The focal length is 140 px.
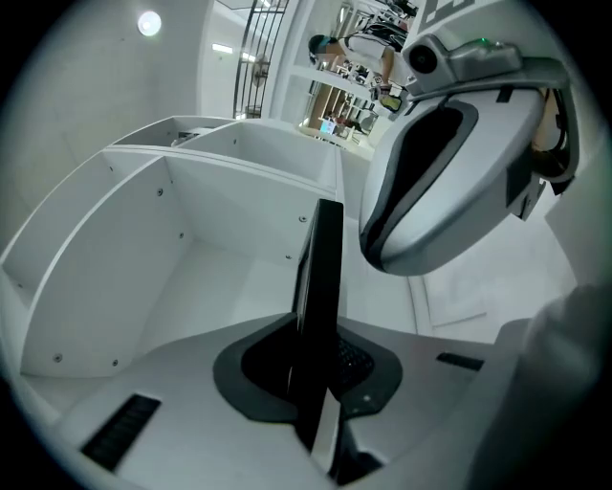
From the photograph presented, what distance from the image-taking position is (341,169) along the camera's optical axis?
0.928ft

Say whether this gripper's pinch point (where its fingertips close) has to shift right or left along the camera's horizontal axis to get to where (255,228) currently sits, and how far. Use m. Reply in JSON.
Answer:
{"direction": "left", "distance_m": 0.107}

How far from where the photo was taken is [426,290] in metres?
0.42

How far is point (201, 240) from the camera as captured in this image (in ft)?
1.15

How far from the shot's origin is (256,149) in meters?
0.41

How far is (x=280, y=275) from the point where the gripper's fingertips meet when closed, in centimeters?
26.8

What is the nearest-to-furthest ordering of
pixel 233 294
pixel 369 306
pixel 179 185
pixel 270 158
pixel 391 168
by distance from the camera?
pixel 391 168
pixel 179 185
pixel 233 294
pixel 369 306
pixel 270 158

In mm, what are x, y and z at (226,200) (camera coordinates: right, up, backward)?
(-142, 79, -237)

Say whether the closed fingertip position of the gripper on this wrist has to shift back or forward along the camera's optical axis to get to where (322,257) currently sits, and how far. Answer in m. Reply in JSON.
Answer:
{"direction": "back", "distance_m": 0.021}

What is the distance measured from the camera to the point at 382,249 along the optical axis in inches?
2.06

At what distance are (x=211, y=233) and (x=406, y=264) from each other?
38.3 cm

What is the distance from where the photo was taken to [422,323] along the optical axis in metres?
0.36

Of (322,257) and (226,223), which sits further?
(226,223)

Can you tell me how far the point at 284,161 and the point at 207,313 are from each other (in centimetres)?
47.7

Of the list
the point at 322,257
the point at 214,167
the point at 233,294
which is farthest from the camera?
the point at 233,294

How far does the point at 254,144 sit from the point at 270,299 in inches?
18.20

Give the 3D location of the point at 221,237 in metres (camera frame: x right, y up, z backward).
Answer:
(-0.207, 0.015, -0.330)

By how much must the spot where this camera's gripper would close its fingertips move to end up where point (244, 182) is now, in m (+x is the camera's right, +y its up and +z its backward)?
(-0.102, 0.149, -0.095)

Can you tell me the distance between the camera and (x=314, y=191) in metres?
0.20

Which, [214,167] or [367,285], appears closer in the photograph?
[214,167]

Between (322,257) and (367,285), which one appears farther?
(367,285)

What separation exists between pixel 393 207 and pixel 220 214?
0.986ft

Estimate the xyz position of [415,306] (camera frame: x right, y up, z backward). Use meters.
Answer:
(0.379, -0.216, -0.404)

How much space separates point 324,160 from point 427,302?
594mm

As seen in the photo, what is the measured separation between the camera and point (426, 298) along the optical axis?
409mm

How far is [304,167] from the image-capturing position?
17.39 inches

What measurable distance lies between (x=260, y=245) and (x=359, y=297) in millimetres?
303
